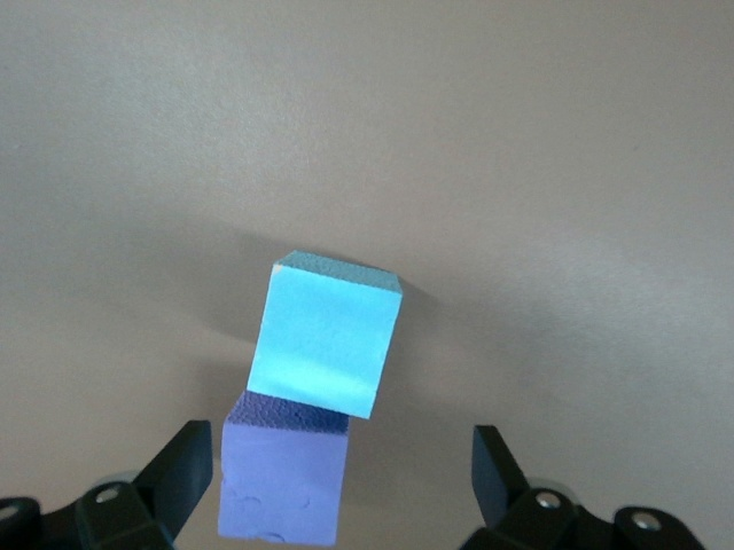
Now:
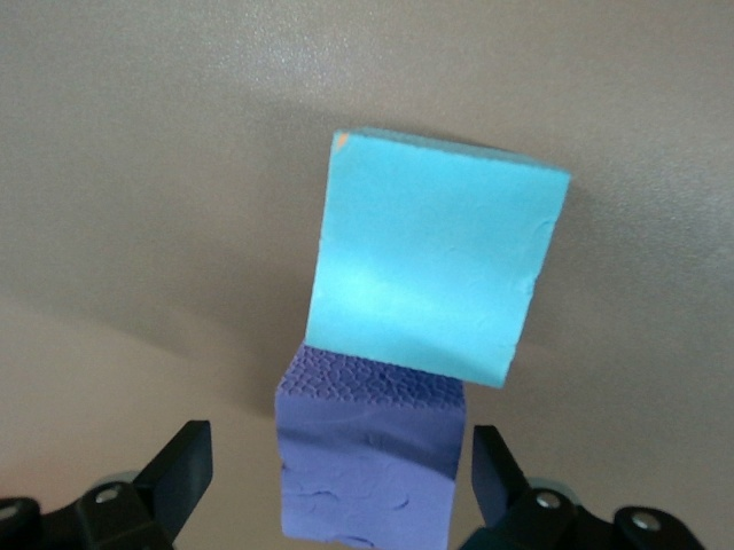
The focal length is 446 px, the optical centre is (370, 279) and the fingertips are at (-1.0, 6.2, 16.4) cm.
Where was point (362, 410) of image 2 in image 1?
[281, 435]
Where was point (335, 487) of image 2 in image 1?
[259, 493]
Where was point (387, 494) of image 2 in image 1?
[295, 497]
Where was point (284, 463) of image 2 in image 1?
[225, 475]
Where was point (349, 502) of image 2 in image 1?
[268, 505]
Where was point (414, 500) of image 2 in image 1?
[313, 501]
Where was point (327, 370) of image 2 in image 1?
[259, 410]
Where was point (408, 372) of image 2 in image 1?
[313, 411]
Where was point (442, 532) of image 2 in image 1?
[332, 526]
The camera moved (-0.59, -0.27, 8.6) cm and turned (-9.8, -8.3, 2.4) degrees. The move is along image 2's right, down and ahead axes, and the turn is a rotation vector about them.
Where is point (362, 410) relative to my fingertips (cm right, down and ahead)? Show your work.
In image 1: (281, 435)
Lens distortion: small
Without the rotation = (281, 435) rotated by (9.8, 8.3, -2.4) degrees = (354, 354)
Disparity in y = 354 - 410 = -56 px
Pixels from centre = 354 - 279 = 75 px
Depth = (focal length * move down - pixels from centre * move ahead) / disparity = (446 * (-0.27) - 75 * 8.6) / (-56) = (-120.42 - 645) / (-56) = -765.42 / (-56) = 13.7 cm
Right of the camera = (x - centre x) * depth / focal length = (362 - 370) * 13.7 / 446 = -0.2 cm
Down from the camera = (y - centre y) * depth / focal length = (410 - 279) * 13.7 / 446 = 4.0 cm
From the fingertips = (right, down, depth) - fingertips = (-0.2, 4.0, 13.7) - (-1.0, 6.2, 16.4) = (0.8, -2.2, -2.7) cm
Between the fingers? no
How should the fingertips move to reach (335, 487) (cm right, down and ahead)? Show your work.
In image 1: (259, 493)
Lens distortion: small
Without the rotation = (259, 493) rotated by (9.8, 8.3, -2.4) degrees = (337, 404)
Disparity in y = 404 - 487 = -83 px
Pixels from centre = 404 - 279 = 125 px
Depth = (focal length * move down - pixels from centre * move ahead) / disparity = (446 * (-0.27) - 125 * 8.6) / (-83) = (-120.42 - 1075) / (-83) = -1195.42 / (-83) = 14.4 cm
Right of the camera = (x - centre x) * depth / focal length = (335 - 370) * 14.4 / 446 = -1.1 cm
Down from the camera = (y - centre y) * depth / focal length = (487 - 279) * 14.4 / 446 = 6.7 cm
From the fingertips = (right, down, depth) - fingertips = (-1.1, 6.7, 14.4) - (-1.0, 6.2, 16.4) = (-0.1, 0.5, -2.0) cm
Between the fingers? yes
